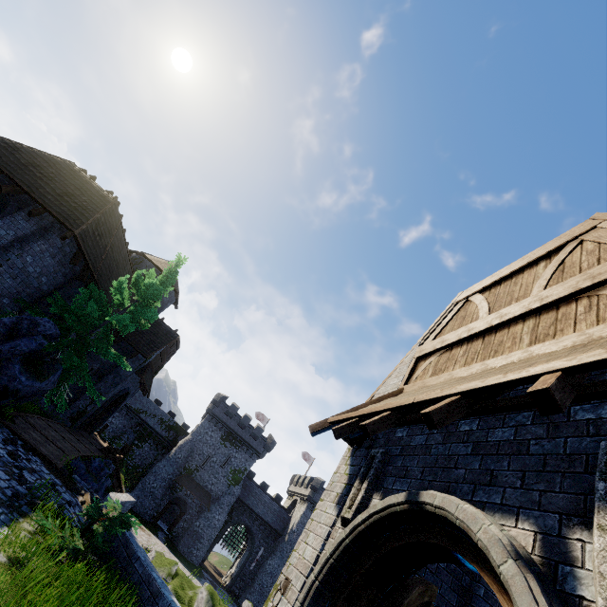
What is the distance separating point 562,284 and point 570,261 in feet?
2.46

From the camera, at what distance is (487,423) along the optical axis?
154 inches

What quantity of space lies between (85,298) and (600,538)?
15383 millimetres

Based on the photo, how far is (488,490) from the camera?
324 cm

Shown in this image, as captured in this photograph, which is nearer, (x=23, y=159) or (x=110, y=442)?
(x=23, y=159)

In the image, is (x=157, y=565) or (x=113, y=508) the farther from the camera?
(x=157, y=565)

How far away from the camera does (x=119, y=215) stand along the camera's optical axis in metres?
17.1

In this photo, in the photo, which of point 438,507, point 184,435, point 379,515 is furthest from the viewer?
point 184,435

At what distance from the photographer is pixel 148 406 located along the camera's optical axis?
45.4 meters

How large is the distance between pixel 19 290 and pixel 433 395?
15856mm

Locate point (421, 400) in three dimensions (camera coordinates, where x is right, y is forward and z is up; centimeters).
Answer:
(153, 392, -126)

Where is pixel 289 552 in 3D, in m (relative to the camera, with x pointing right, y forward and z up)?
(-1.87, 41.25, -33.84)

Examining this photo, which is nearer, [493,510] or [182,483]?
[493,510]

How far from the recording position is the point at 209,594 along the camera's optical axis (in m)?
16.2

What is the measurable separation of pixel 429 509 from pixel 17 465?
10.6m

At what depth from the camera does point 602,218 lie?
4898 millimetres

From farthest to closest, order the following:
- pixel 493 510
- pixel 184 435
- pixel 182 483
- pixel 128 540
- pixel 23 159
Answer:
pixel 184 435
pixel 182 483
pixel 23 159
pixel 128 540
pixel 493 510

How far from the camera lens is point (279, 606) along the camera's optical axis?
184 inches

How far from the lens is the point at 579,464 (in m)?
2.71

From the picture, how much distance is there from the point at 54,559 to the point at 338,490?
5.71m

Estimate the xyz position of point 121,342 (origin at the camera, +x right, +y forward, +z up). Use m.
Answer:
(-13.26, 22.16, -2.87)

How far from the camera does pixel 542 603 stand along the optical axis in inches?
81.7

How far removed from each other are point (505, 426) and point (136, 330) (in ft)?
80.6
